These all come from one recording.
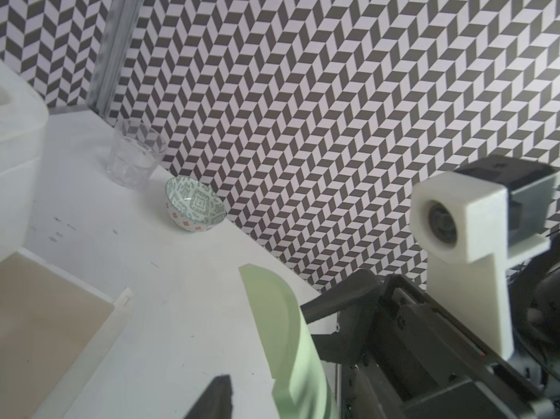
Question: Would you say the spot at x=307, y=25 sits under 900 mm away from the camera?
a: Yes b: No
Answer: a

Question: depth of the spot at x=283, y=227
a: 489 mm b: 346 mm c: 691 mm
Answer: c

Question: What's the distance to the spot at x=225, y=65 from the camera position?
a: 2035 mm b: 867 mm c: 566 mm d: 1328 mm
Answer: c

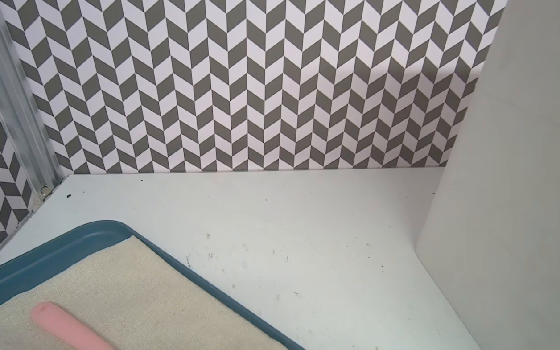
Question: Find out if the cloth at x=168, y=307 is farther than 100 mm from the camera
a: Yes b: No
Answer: a

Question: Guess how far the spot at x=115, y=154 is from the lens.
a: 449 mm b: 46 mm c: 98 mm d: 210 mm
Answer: a

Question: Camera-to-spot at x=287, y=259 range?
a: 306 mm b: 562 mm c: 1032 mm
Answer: a

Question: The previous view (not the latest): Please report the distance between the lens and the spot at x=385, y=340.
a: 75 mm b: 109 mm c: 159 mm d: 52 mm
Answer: c

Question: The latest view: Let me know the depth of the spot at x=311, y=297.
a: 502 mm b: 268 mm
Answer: b

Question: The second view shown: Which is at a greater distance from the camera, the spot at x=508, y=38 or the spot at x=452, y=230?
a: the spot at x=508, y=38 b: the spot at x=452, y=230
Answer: b

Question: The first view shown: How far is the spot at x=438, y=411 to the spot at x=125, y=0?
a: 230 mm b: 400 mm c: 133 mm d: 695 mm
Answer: d

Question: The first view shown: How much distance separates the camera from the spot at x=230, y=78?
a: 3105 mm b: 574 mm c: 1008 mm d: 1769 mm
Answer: b

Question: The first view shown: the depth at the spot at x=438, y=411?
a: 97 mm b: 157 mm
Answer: a

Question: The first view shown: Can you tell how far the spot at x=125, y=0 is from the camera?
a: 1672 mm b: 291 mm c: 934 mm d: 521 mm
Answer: d

